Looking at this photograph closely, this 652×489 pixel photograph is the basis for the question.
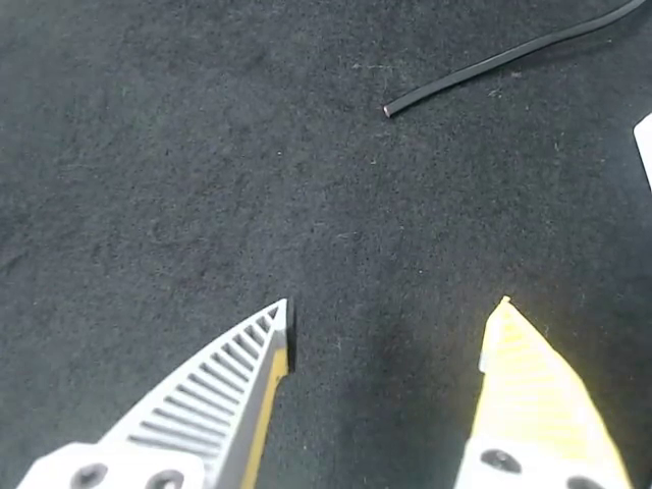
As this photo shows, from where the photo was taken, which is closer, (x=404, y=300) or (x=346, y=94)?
(x=404, y=300)

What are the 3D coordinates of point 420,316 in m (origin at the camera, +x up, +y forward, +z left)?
(-0.027, 0.165, -0.037)

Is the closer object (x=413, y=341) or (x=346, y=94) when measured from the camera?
(x=413, y=341)

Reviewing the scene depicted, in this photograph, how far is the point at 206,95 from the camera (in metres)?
0.202

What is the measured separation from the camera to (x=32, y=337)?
0.171 meters

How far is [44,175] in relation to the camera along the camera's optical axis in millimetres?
193

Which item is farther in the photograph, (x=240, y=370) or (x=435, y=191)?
(x=435, y=191)

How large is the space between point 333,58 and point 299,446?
0.157m

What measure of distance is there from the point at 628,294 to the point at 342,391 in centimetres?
10.5

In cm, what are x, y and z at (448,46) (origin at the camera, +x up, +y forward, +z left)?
(8.4, 20.2, -5.8)

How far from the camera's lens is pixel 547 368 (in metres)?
0.102

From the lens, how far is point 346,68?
0.662ft

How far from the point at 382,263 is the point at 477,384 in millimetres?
52

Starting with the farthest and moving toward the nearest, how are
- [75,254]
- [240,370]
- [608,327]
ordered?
[75,254] > [608,327] > [240,370]

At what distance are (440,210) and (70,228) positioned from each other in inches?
5.71

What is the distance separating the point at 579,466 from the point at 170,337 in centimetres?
13.3

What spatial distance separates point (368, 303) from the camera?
167mm

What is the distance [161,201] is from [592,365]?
0.550 feet

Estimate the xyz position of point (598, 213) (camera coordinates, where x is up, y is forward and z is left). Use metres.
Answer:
(0.010, 0.173, -0.105)

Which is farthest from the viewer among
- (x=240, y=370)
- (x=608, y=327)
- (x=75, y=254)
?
(x=75, y=254)

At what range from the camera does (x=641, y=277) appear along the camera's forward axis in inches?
6.48

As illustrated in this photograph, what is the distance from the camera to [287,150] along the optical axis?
7.49 inches

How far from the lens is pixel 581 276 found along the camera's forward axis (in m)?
0.166
